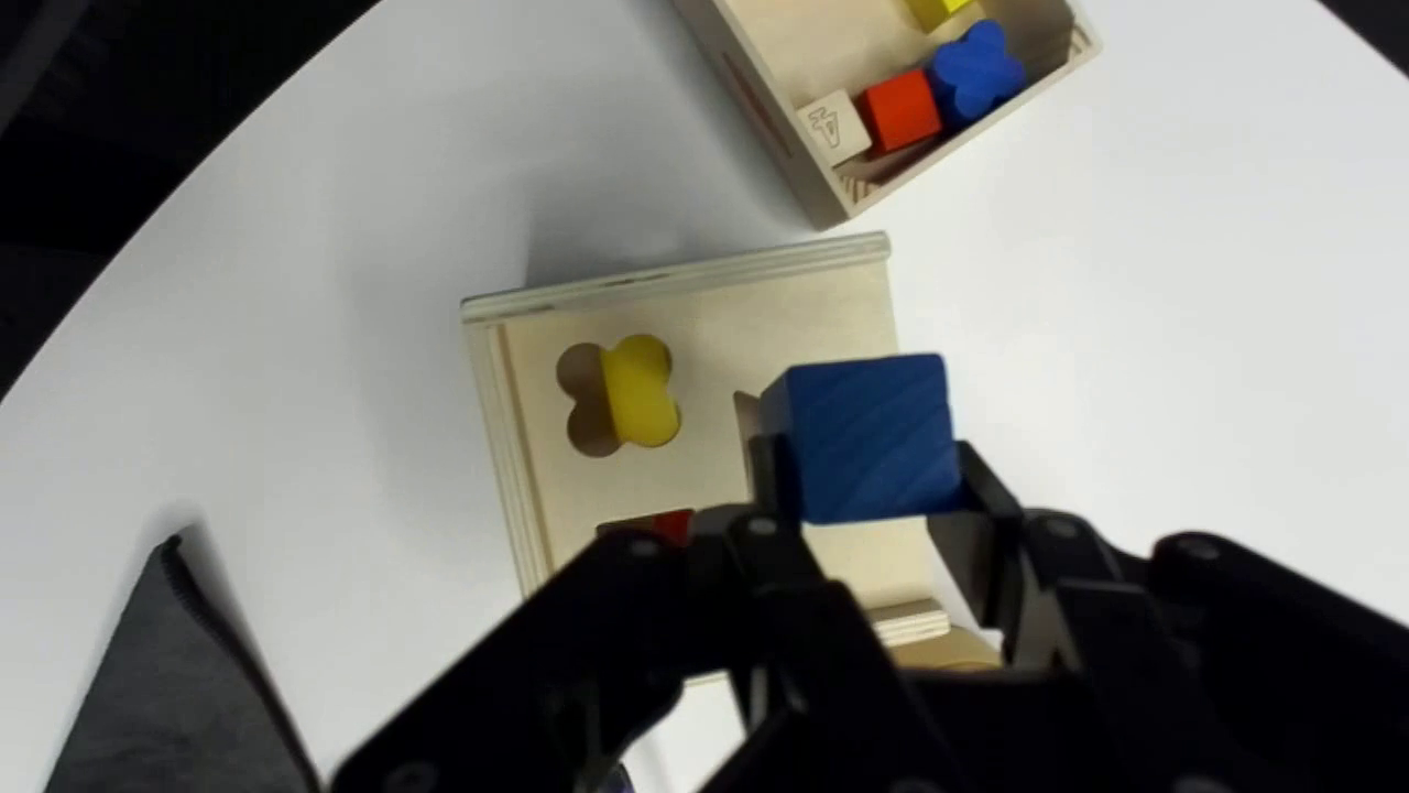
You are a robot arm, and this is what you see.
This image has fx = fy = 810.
Moving a pointer rightward across the image, is the flat-faced red block @ (x=897, y=108) reached after the yellow block @ (x=639, y=361)? yes
To widen the gap between the flat-faced red block @ (x=897, y=108) and the yellow block @ (x=639, y=361) by nudging only the yellow block @ (x=639, y=361), which side of the yellow block @ (x=639, y=361) do you touch, right or left, in the camera's view? right
Viewing this photo on a small screen that starts at the top and scrolls down, which of the flat-faced red block @ (x=897, y=108) or the yellow block @ (x=639, y=361) comes into view first? the flat-faced red block
